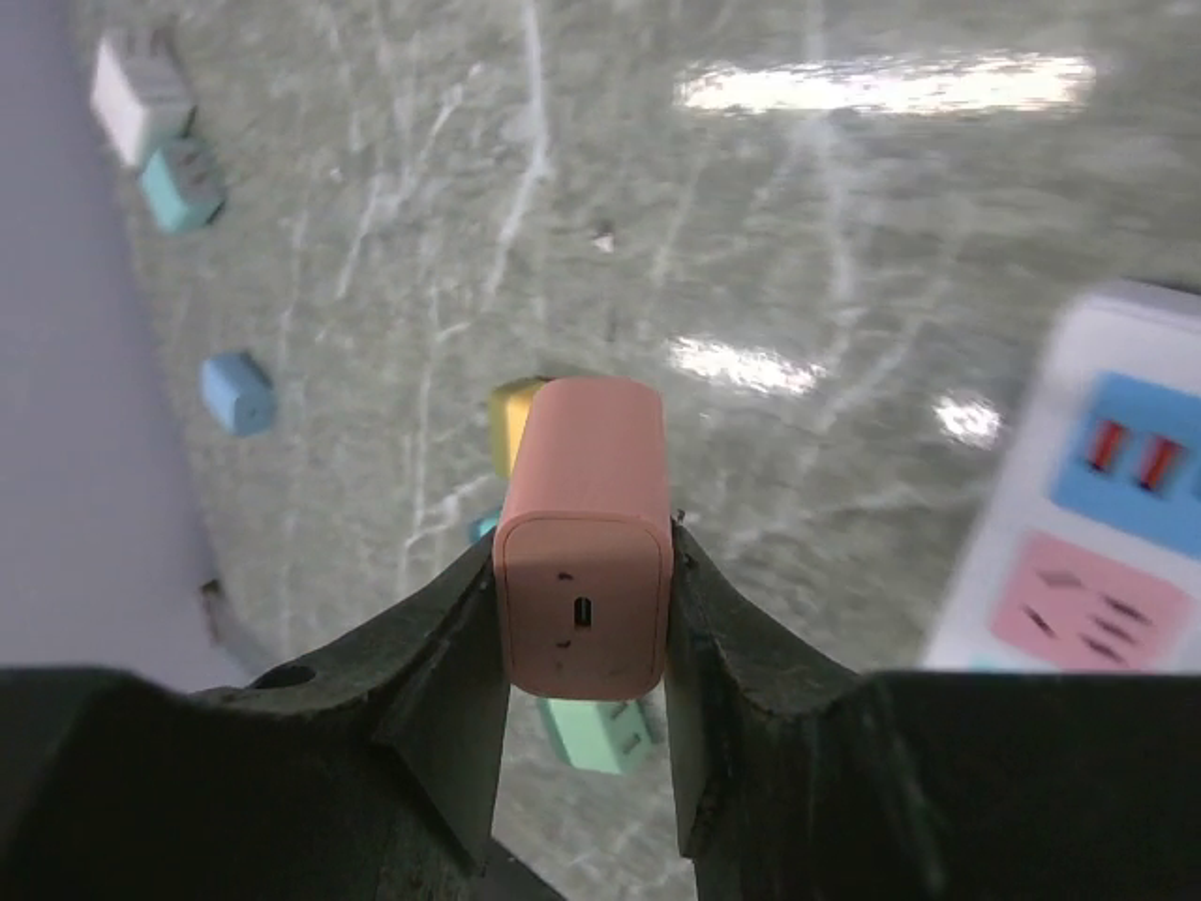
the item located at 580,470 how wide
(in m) 0.026 metres.
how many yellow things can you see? there's just one, partly hidden.
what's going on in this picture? a dark gripper is holding a pink block above a grey-green marbled surface, with other small colored pieces scattered around and a white panel with colored patches on the right.
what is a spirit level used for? it's used to check whether a surface is perfectly horizontal or vertical.
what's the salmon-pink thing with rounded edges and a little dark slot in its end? a small pink block
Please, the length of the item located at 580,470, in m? 0.060 metres.
